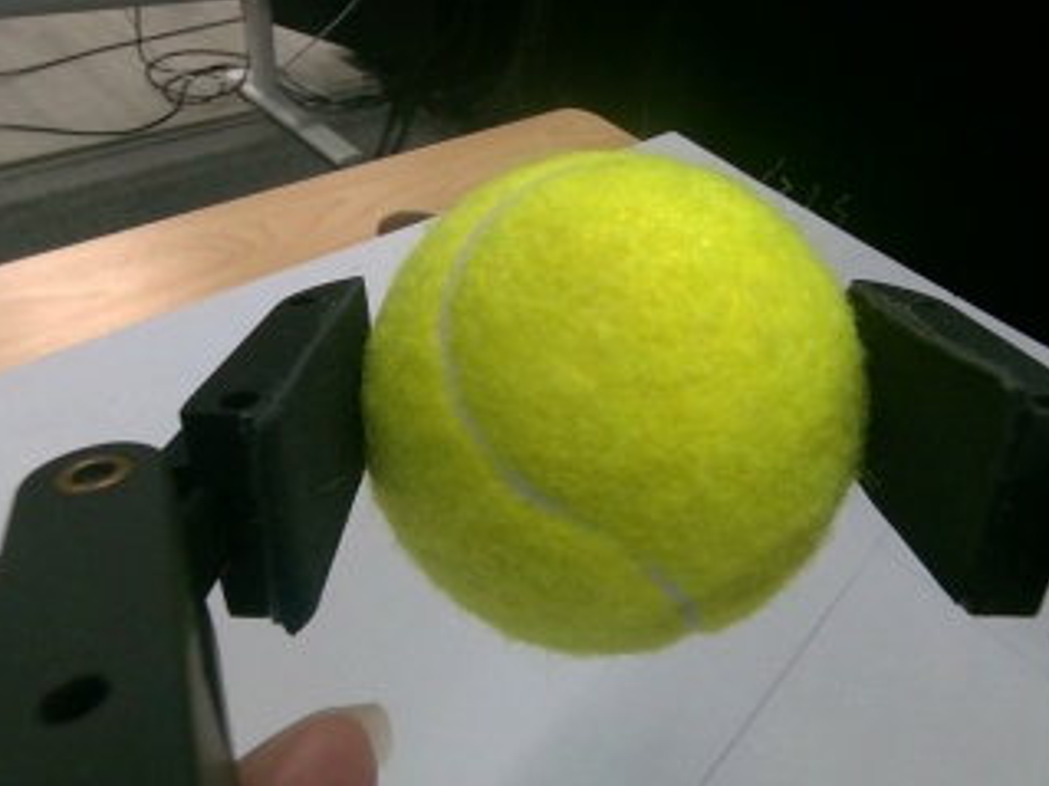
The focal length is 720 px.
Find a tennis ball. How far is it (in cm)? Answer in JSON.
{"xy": [613, 393], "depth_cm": 8.4}
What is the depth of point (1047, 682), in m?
0.285
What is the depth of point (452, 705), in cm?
23.1
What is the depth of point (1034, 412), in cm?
7.5
